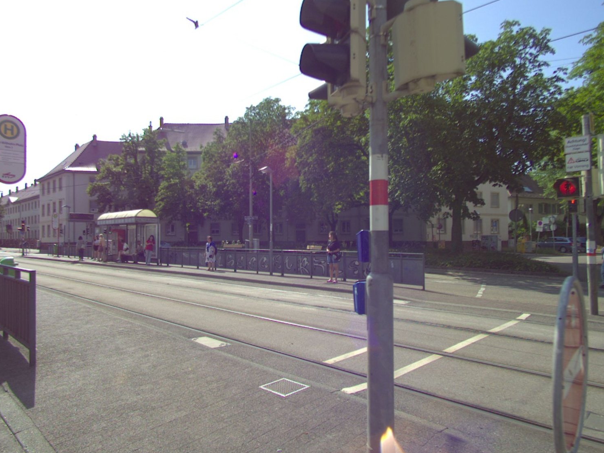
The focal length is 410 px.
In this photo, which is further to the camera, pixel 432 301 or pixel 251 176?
pixel 251 176

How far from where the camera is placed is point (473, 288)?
14044mm

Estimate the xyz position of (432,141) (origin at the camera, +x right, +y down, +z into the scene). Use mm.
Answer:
(5626, -3611, 18234)

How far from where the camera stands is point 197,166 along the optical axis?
5581cm

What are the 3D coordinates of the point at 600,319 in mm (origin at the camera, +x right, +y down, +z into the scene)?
(5199, 1578, 7533)

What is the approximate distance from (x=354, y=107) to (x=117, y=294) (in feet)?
34.5

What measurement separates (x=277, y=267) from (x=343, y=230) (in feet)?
121

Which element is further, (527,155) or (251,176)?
(251,176)

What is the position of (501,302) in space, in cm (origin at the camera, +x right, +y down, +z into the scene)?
(455, 170, 971)

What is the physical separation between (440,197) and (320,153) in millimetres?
9070

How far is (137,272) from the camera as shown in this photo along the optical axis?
61.5 feet

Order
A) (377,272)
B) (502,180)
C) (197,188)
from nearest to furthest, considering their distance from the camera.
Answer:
(377,272) < (502,180) < (197,188)

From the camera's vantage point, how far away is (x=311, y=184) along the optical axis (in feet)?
92.1

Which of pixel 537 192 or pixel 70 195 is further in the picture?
pixel 537 192

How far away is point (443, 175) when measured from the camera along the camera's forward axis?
19117mm

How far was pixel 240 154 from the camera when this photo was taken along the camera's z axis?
112ft

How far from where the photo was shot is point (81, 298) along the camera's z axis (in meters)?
10.3

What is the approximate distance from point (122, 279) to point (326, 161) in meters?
14.3

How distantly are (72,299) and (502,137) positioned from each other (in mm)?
17479

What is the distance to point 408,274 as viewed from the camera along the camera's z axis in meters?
11.7

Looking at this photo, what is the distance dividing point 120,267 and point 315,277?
43.5 feet

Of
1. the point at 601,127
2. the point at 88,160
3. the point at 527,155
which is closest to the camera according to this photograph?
the point at 527,155

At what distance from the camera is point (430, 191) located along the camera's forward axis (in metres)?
18.6
